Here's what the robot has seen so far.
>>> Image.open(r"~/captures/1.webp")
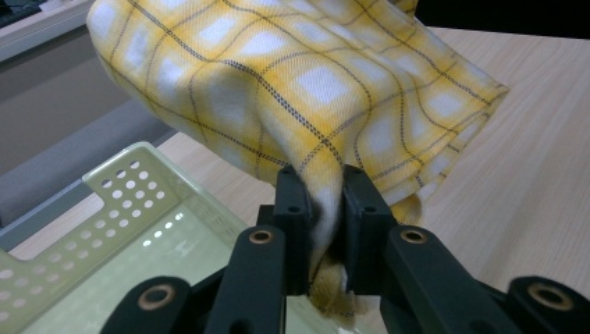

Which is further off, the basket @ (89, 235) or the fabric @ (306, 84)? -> In this photo, of the basket @ (89, 235) and the fabric @ (306, 84), the more distant one is the basket.
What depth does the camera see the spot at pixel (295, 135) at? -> The camera depth at the spot at pixel (295, 135) is 8.5 cm.
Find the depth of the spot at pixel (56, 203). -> Measured from the camera, the spot at pixel (56, 203) is 26.4 cm away.
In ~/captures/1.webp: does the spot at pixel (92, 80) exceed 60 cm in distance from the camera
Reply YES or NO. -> YES.
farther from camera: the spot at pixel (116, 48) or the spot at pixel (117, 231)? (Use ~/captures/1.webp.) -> Of the spot at pixel (116, 48) and the spot at pixel (117, 231), the one with the larger depth is the spot at pixel (117, 231).
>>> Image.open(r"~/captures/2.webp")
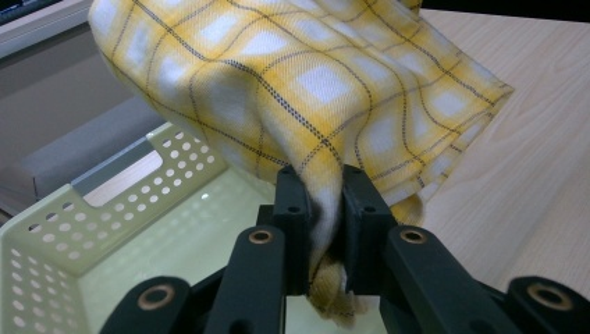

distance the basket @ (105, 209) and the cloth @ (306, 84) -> The distance from the basket @ (105, 209) to the cloth @ (306, 84) is 29.2 cm.
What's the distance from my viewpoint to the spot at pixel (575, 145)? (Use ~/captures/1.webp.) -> In camera coordinates, the spot at pixel (575, 145) has a depth of 27.5 cm.
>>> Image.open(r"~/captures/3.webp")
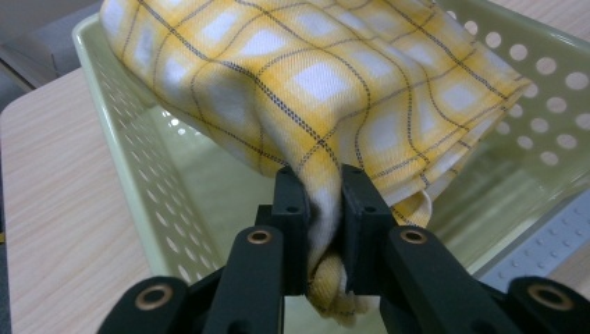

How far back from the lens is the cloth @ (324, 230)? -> The camera's distance to the cloth @ (324, 230) comes out to 8.7 cm.
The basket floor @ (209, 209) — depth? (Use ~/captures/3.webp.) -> Measured from the camera, the basket floor @ (209, 209) is 21.6 cm away.
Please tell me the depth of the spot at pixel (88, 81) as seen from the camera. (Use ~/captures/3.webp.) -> The estimated depth of the spot at pixel (88, 81) from the camera is 18.5 cm.
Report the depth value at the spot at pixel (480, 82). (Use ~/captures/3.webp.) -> Judging by eye, the spot at pixel (480, 82) is 14.3 cm from the camera.
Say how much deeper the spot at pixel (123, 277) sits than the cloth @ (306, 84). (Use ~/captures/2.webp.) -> Along the optical axis, the spot at pixel (123, 277) lies beyond the cloth @ (306, 84) by 20.1 cm.
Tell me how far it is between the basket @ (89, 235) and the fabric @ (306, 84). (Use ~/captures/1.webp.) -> The basket @ (89, 235) and the fabric @ (306, 84) sit about 30.1 cm from each other.
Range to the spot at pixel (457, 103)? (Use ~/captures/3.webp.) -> The estimated depth of the spot at pixel (457, 103) from the camera is 13.5 cm.
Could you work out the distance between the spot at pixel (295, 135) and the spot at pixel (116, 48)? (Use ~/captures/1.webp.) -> Going straight from the spot at pixel (295, 135) to the spot at pixel (116, 48) covers 9.5 cm.
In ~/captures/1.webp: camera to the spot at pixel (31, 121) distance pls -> The camera's distance to the spot at pixel (31, 121) comes out to 124.3 cm.
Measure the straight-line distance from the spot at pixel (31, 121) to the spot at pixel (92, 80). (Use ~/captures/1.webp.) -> distance from the spot at pixel (31, 121) to the spot at pixel (92, 80) is roughly 29.3 cm
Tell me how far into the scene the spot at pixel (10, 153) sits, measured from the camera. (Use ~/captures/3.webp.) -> The spot at pixel (10, 153) sits 28.4 cm from the camera.
